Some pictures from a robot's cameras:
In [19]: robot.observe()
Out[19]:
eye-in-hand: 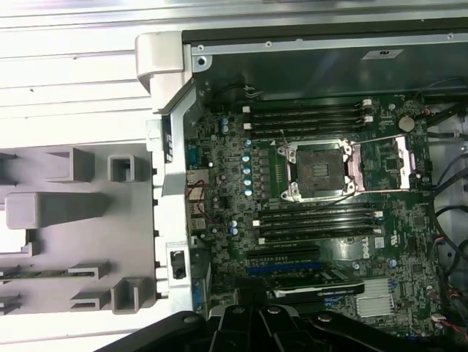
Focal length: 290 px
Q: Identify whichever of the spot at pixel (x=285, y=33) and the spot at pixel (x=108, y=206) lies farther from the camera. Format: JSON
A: {"answer": "spot at pixel (x=108, y=206)"}
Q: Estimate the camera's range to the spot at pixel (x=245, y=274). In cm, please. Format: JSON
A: {"answer_cm": 35.4}
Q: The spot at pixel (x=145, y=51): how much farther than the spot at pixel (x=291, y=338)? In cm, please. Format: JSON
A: {"answer_cm": 11.7}
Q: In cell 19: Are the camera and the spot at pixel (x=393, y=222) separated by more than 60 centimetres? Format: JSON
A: {"answer": false}
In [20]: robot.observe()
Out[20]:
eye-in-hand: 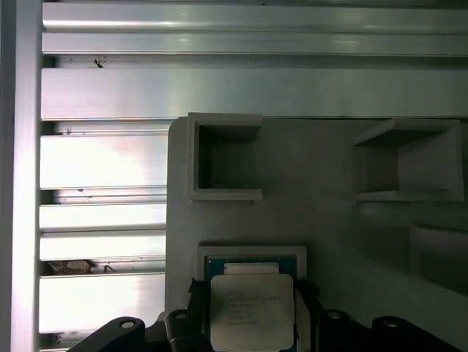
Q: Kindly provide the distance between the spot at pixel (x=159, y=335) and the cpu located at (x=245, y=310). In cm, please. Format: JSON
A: {"answer_cm": 5.3}
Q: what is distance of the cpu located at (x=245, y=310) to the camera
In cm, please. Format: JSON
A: {"answer_cm": 14.7}
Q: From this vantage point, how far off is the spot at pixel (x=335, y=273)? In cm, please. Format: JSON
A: {"answer_cm": 16.6}
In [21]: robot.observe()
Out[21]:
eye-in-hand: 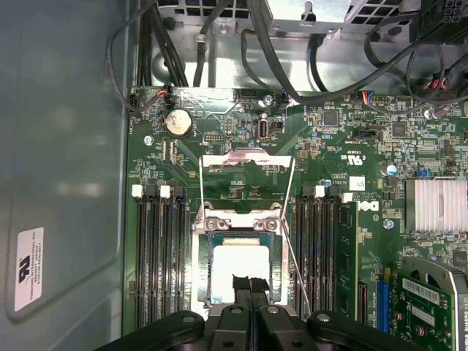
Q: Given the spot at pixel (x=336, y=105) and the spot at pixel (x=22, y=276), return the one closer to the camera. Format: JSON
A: {"answer": "spot at pixel (x=22, y=276)"}
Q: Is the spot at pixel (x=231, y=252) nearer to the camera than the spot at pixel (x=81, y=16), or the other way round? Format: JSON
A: {"answer": "spot at pixel (x=81, y=16)"}
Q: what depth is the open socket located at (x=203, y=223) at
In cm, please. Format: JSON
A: {"answer_cm": 22.9}
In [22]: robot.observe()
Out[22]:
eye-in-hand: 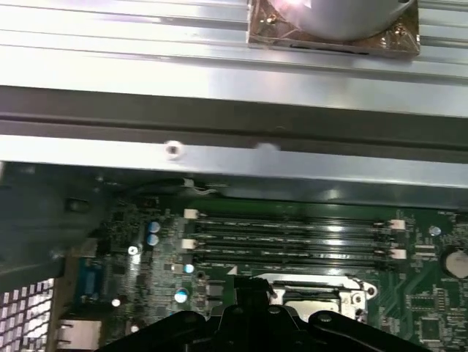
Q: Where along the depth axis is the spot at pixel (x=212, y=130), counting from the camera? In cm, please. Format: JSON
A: {"answer_cm": 7.1}
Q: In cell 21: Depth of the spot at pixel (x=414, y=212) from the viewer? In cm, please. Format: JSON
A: {"answer_cm": 23.0}
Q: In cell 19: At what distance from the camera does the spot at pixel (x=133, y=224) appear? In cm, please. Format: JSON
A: {"answer_cm": 36.6}
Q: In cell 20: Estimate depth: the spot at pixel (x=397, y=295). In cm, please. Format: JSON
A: {"answer_cm": 16.8}
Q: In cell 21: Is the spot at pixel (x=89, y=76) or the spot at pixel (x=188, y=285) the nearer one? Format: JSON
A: {"answer": "spot at pixel (x=89, y=76)"}
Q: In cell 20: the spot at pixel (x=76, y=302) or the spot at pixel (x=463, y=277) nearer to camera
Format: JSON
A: {"answer": "spot at pixel (x=463, y=277)"}
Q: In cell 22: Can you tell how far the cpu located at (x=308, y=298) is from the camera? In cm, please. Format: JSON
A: {"answer_cm": 20.8}
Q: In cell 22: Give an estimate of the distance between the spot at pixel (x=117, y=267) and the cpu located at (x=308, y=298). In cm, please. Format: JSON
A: {"answer_cm": 14.1}
